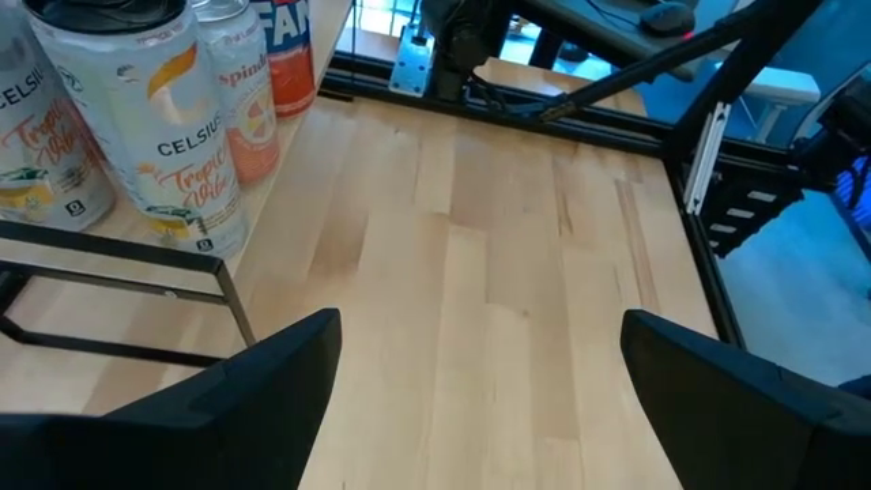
Seen from the camera, does reaching the silver can near <56, 188> from its right put the hand between the red can near <289, 90> and the silver can near <56, 188>?
[a] no
[b] yes
Answer: b
For a person standing opposite the camera and facing it, which side of the silver can near <56, 188> is the red can near <289, 90> on from their point of view, left or right?
[a] right
[b] left
Answer: b
When handing tools across in bottom-to-top image order, which of the silver can near <56, 188> or the red can near <289, 90> passes over first?
[a] the silver can
[b] the red can
Answer: a
